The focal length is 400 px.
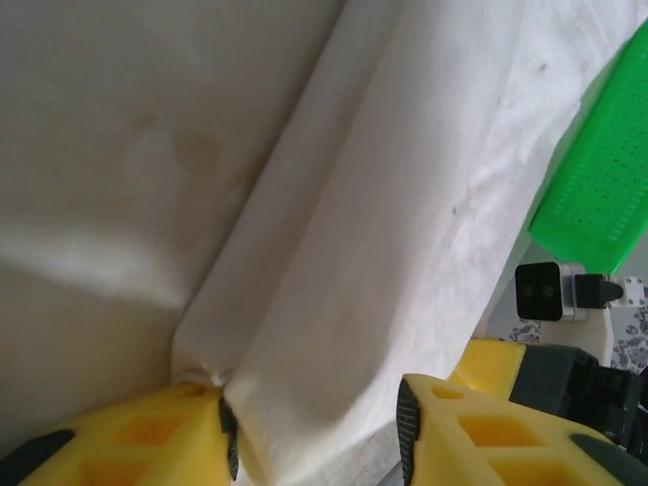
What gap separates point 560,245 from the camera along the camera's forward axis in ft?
1.51

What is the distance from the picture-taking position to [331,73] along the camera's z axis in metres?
0.08

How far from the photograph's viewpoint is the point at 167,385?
8.7 centimetres

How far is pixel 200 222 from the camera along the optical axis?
7.3cm

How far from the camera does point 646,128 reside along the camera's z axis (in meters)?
0.41

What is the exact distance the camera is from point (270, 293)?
0.09m

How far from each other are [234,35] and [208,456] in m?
0.07

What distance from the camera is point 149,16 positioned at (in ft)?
0.17

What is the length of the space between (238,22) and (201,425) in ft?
0.21

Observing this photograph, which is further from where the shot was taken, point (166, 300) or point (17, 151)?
point (166, 300)

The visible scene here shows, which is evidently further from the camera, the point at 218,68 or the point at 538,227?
the point at 538,227

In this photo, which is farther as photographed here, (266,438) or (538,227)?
(538,227)

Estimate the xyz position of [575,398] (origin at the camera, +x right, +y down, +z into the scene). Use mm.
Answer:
(149, 88, 227)

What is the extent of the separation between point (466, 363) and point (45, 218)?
8.72 inches

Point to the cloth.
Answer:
[385,233]

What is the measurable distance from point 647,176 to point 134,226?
508mm

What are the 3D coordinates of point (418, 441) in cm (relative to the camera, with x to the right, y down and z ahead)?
(1.9, 3.7, 7.6)

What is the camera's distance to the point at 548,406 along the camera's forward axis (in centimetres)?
21.3
